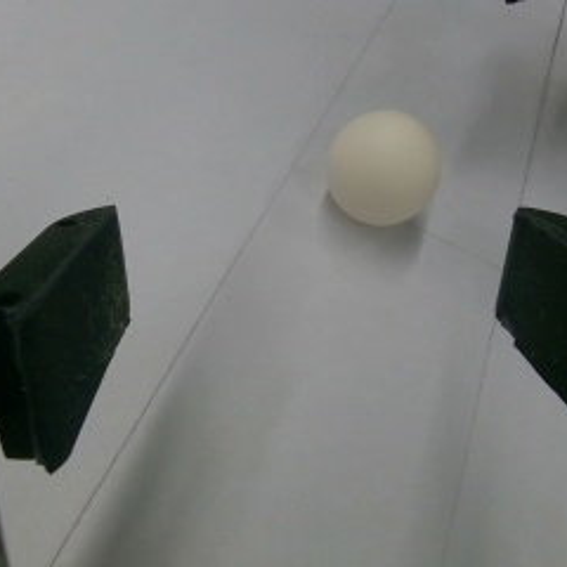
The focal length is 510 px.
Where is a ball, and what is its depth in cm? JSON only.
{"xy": [383, 166], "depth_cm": 16.5}
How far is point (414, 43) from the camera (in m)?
0.27
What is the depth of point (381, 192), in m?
0.17
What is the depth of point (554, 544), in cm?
14.6
